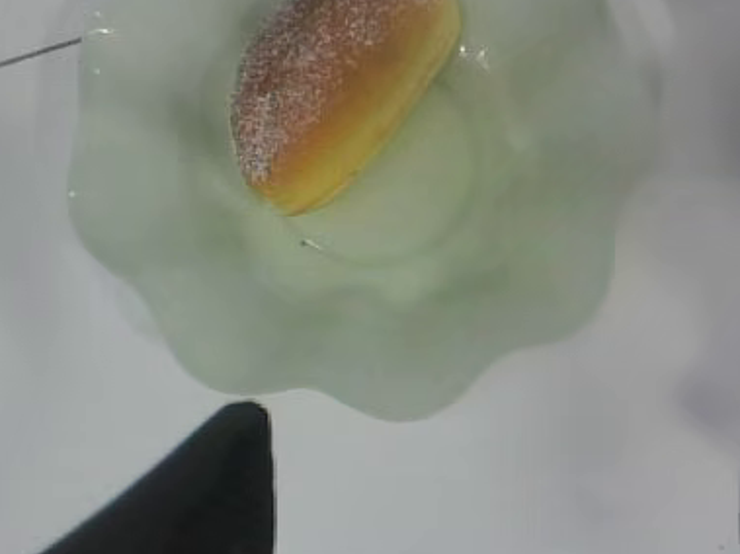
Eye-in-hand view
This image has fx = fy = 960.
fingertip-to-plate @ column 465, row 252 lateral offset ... Left 0.6 inches.
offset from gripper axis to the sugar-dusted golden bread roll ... Left 2.2 inches / up 0.0 inches.
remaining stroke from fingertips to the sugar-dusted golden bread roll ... 10.0 inches.
